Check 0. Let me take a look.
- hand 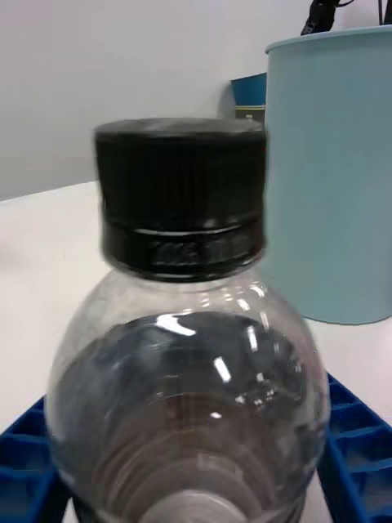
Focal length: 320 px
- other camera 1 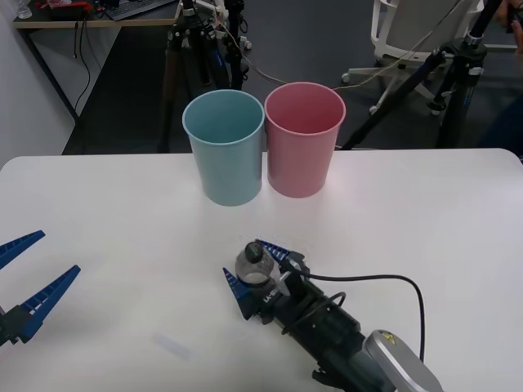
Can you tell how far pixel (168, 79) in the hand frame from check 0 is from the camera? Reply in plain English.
Looks like 57.6 inches.
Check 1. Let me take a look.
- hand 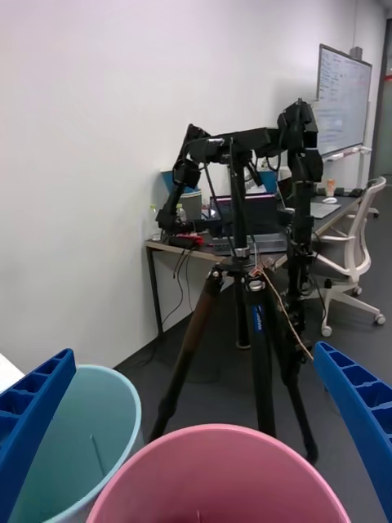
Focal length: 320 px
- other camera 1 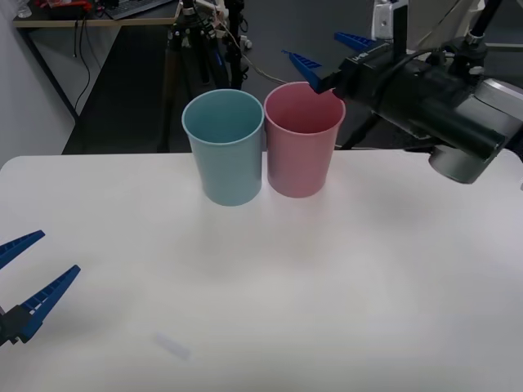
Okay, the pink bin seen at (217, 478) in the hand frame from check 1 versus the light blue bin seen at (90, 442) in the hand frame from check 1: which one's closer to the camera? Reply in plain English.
Should be the pink bin.
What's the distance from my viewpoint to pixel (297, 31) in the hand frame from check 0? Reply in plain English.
80.4 inches from the camera.
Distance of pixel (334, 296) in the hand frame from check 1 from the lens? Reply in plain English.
Around 87.9 inches.
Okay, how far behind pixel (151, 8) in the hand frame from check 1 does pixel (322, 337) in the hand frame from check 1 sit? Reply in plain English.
16.4 inches behind.
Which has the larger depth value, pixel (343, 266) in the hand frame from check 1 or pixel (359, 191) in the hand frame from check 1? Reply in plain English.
Pixel (359, 191) in the hand frame from check 1 is further.
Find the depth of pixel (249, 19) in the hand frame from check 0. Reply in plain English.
About 67.1 inches from the camera.
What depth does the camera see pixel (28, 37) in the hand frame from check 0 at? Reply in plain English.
Its depth is about 40.1 inches.
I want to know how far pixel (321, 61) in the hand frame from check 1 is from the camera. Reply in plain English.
About 104.1 inches.
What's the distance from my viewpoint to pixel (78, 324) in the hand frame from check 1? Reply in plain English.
Approximately 64.4 inches.
